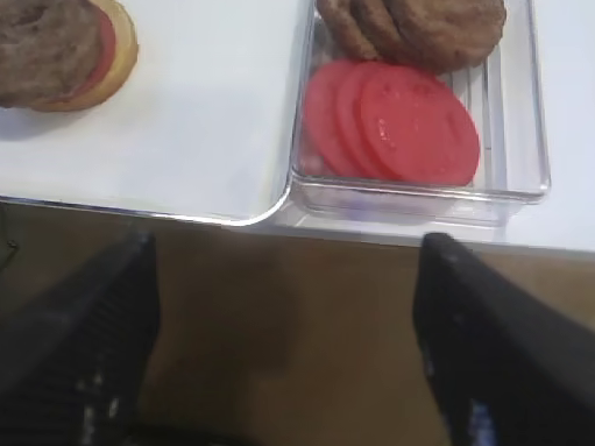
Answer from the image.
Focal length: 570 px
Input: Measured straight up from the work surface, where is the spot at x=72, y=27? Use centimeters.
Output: Approximately 4.2 cm
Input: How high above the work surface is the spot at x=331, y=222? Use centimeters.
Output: Approximately 0.0 cm
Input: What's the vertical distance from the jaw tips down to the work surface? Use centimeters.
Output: Approximately 20.2 cm
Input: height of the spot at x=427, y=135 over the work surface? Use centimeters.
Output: Approximately 2.7 cm
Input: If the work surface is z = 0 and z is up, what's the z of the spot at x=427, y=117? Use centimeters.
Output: Approximately 2.7 cm
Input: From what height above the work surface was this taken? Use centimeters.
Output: Approximately 32.3 cm
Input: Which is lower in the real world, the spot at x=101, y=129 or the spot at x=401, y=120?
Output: The spot at x=101, y=129
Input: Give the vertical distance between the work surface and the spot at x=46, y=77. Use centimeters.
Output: Approximately 4.3 cm
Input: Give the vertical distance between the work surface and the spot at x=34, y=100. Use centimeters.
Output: Approximately 3.4 cm
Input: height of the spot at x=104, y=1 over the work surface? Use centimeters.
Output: Approximately 2.6 cm
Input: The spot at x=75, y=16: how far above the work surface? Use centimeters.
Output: Approximately 4.2 cm
